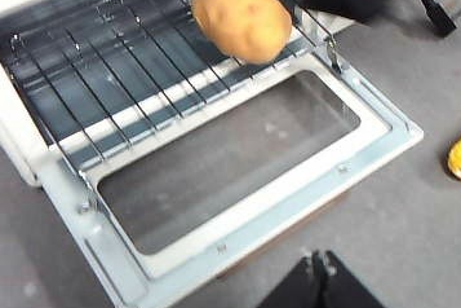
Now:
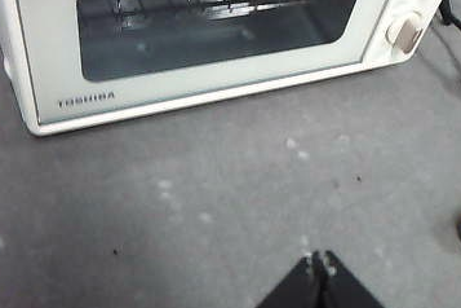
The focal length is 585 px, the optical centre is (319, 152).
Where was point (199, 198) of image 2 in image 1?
[196, 202]
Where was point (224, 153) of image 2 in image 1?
[209, 154]
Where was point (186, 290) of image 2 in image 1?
[204, 286]
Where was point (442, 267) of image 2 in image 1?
[433, 203]
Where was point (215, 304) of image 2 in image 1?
[232, 292]
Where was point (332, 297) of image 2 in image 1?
on the gripper
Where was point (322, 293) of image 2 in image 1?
on the gripper
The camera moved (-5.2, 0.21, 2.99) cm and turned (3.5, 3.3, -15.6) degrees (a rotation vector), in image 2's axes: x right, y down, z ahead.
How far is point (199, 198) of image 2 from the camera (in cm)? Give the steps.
In image 1: (196, 202)
Lens distortion: small
With the camera's turn undone = (196, 202) rotated by (-3.5, -3.3, 15.6) degrees = (146, 198)
Parallax in x = 146 - 199 = -53 px
Pixels from centre = 146 - 319 = -173 px
Depth = (focal length * move right - pixels from centre * move ahead) / parallax = (585 * (-5.2) - (-173) * 2.99) / (-53) = (-3042 - (-517.27)) / (-53) = -2524.73 / (-53) = 47.6 cm
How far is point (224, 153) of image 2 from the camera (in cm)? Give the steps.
In image 1: (209, 154)
Lens distortion: small
With the camera's turn undone = (209, 154) rotated by (-3.5, -3.3, 15.6) degrees = (173, 155)
Parallax in x = 173 - 224 = -51 px
Pixels from centre = 173 - 319 = -146 px
Depth = (focal length * move right - pixels from centre * move ahead) / parallax = (585 * (-5.2) - (-146) * 2.99) / (-51) = (-3042 - (-436.54)) / (-51) = -2605.46 / (-51) = 51.1 cm
